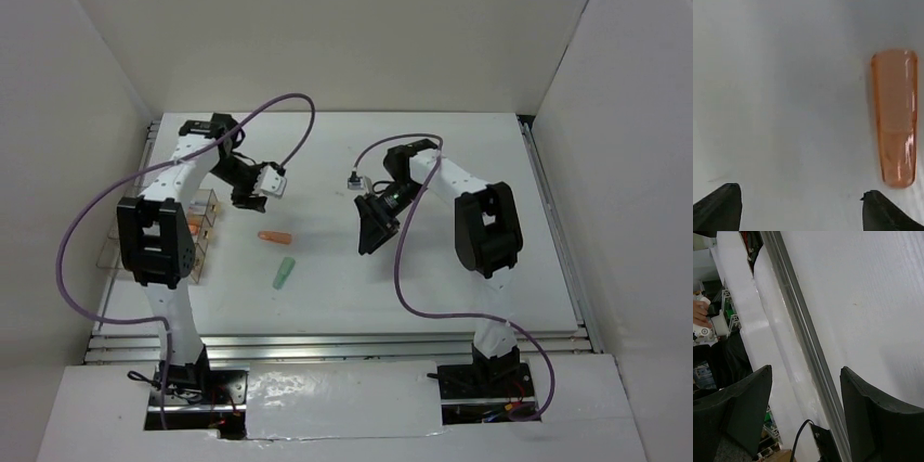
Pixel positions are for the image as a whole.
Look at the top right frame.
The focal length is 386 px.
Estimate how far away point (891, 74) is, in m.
0.225
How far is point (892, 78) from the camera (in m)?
0.226
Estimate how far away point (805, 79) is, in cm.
24.7
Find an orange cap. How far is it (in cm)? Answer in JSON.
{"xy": [894, 117], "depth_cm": 23.1}
